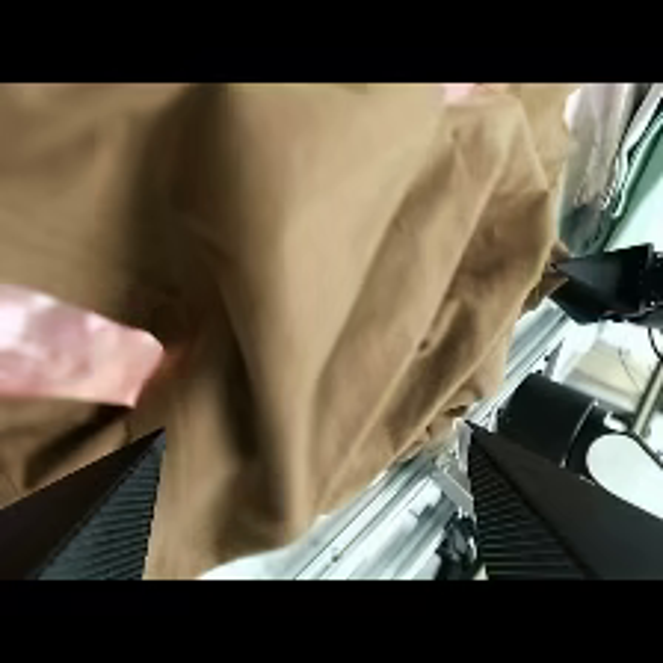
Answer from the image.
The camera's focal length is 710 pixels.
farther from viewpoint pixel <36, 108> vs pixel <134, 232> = Pixel <134, 232>.
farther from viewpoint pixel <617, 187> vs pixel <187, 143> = Pixel <617, 187>.
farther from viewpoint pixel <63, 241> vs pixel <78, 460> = Pixel <78, 460>.
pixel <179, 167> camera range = 23.8 cm.
